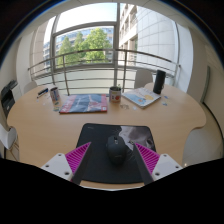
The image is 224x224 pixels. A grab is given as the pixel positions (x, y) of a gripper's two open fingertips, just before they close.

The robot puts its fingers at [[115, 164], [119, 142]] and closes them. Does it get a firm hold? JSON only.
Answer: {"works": false, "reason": "finger_hits_object"}

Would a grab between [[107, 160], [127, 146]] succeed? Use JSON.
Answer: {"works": true}

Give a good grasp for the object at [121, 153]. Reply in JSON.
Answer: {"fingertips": [[103, 150], [128, 149]]}

